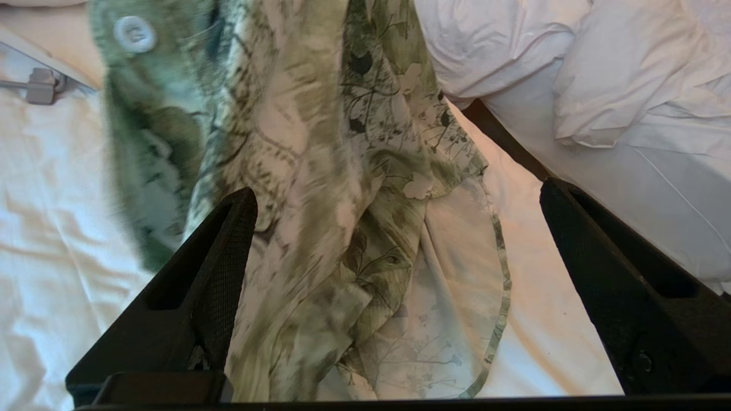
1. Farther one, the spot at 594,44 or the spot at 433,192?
The spot at 594,44
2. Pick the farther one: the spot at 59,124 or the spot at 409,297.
The spot at 59,124
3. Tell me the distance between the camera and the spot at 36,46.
481 millimeters
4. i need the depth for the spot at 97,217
389 millimeters
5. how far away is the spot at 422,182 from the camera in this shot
400 millimeters
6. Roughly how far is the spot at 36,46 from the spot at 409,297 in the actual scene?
578 millimeters
